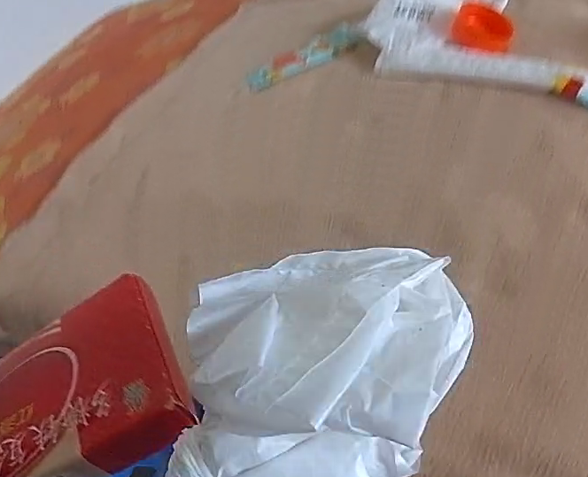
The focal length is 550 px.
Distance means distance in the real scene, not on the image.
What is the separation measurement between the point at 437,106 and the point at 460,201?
0.10 metres

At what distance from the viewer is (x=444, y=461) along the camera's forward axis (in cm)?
20.5

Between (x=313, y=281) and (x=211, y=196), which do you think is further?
(x=211, y=196)

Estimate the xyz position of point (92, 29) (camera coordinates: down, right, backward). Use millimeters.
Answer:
(-434, -390, -991)

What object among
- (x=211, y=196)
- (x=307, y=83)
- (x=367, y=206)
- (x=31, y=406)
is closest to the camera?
(x=31, y=406)

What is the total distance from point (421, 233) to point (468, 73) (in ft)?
0.54

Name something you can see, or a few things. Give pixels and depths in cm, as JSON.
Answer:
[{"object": "white wrapper", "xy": [419, 7], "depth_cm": 43.0}, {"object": "orange cap", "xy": [481, 26], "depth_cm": 39.8}, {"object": "long tube", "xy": [525, 74], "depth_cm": 35.5}, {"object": "patterned strip", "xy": [304, 56], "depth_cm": 47.7}, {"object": "crumpled white plastic bag", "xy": [321, 344], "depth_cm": 11.3}]

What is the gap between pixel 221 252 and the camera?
1.078 feet

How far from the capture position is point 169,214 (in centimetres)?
37.5

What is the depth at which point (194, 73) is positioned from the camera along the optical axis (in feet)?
1.78

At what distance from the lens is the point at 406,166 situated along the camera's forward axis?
33.1 centimetres

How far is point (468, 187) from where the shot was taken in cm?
30.5

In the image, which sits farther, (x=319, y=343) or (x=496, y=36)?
(x=496, y=36)

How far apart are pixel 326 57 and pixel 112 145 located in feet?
0.68

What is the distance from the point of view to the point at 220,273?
1.039ft

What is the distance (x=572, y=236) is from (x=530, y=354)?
75mm

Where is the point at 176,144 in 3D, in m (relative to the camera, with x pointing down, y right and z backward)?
(-0.079, -0.095, -0.439)

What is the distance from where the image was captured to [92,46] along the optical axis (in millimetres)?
873
